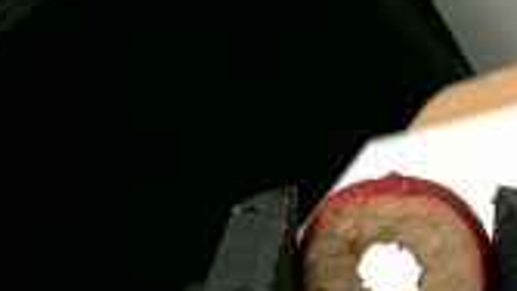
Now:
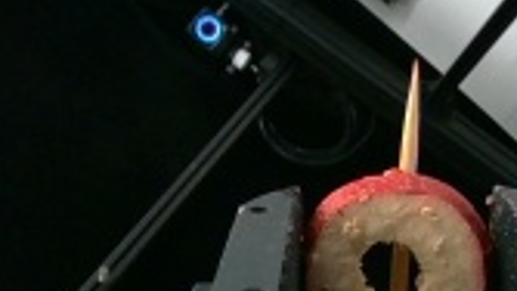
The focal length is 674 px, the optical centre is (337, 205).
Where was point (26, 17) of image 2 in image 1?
out of view
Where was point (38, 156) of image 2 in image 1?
out of view
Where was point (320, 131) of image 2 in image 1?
out of view
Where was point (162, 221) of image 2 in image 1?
out of view
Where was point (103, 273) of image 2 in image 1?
out of view
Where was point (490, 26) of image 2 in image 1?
out of view
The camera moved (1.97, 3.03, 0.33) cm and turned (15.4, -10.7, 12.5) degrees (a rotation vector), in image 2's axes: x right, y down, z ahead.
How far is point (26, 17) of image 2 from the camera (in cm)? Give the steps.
In image 1: out of view, so can't triangulate
Depth by eye ~ 143.5 cm
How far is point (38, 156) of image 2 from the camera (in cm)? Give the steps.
In image 1: out of view, so can't triangulate
Depth by eye ~ 134.1 cm
